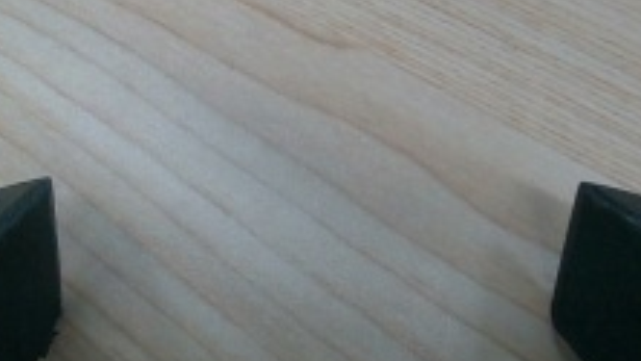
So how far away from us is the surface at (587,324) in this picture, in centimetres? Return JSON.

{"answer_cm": 8.8}

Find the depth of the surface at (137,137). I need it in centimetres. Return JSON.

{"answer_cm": 11.3}

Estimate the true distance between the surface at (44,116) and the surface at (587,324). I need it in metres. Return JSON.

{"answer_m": 0.096}

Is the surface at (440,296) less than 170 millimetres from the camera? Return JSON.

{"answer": true}

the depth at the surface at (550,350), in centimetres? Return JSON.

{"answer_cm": 10.2}

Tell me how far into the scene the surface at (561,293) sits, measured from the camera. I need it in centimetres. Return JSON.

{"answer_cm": 10.0}

